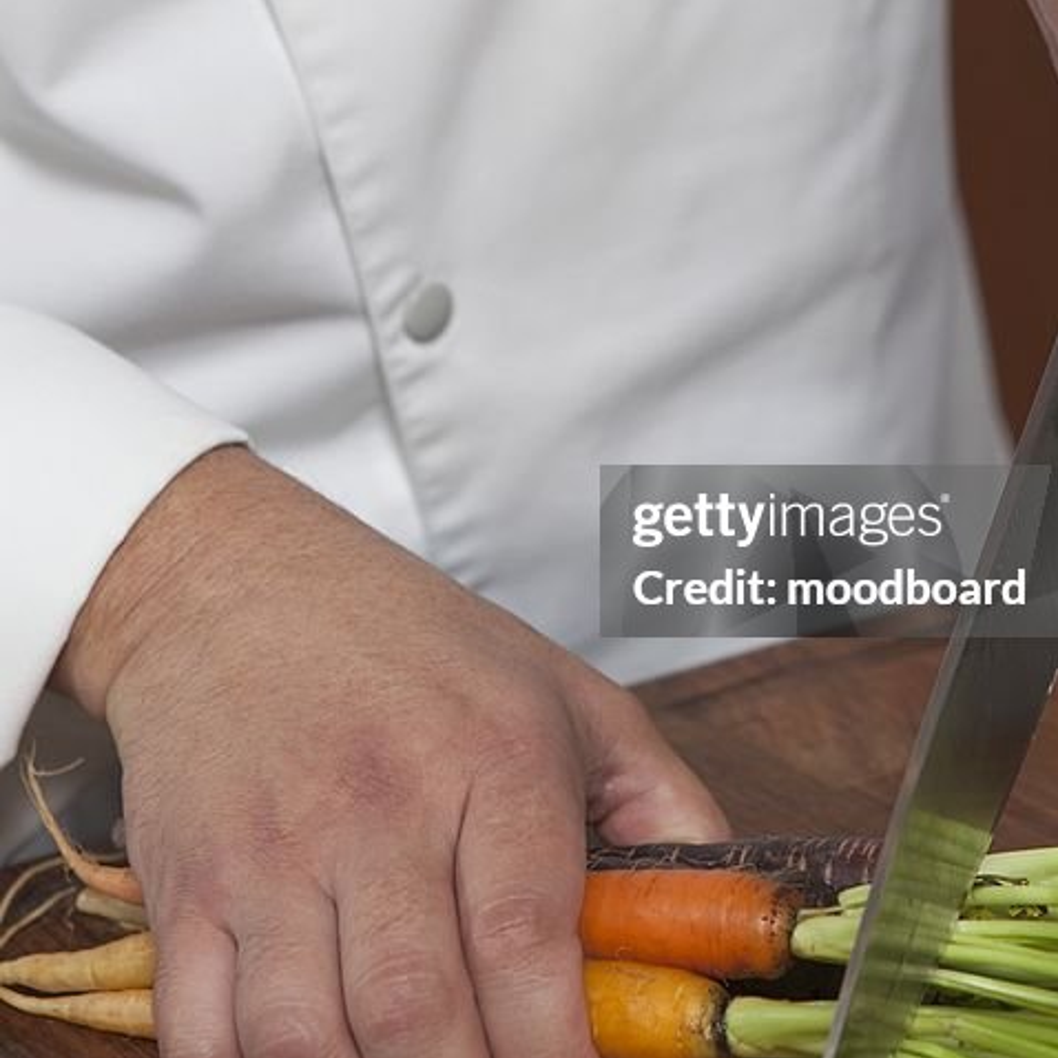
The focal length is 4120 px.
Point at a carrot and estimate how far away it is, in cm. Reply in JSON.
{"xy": [758, 857], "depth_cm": 79.4}
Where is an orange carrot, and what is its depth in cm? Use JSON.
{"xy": [689, 921], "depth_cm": 77.6}
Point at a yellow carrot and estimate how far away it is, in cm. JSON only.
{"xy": [654, 1014], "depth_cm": 76.7}
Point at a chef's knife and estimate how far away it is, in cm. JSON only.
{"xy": [1008, 656], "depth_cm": 76.8}
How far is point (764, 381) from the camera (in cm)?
97.4
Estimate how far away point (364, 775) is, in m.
0.752
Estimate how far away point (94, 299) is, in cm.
85.6
